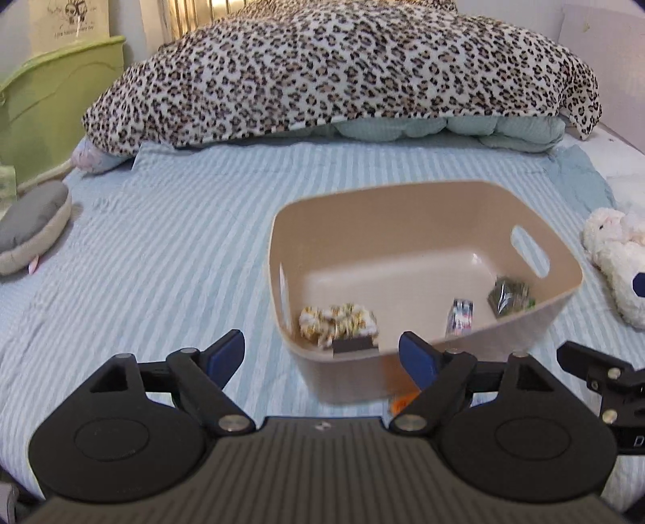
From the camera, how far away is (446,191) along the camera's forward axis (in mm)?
348

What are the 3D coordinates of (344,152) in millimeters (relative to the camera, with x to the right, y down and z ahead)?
(48, -248, 650)

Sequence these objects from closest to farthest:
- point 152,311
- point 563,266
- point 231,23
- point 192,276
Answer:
point 563,266, point 152,311, point 192,276, point 231,23

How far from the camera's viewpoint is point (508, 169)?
0.59 metres

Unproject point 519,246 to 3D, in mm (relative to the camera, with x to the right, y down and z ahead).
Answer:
(311, -24, 406)

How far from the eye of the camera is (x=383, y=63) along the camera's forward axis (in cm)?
55.8

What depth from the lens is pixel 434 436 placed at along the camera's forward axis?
0.06 m

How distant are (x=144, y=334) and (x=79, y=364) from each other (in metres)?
0.12

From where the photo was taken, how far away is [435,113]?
24.28 inches

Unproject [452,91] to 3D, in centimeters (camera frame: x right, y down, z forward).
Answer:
(30.1, -39.8, 57.4)

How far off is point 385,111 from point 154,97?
1.979 feet

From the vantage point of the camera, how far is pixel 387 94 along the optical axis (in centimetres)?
60.4

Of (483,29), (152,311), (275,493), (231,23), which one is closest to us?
(275,493)

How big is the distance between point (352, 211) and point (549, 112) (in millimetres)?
659

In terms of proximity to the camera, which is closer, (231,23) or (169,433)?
(169,433)

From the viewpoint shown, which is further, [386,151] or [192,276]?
[386,151]

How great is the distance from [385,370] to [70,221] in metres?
0.76

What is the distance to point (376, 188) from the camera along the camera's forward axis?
335 millimetres

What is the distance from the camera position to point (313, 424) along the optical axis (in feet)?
0.20

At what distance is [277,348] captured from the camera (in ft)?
1.03

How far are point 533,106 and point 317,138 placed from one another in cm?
57.6

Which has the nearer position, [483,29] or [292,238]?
[292,238]

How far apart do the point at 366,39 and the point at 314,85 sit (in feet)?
0.55
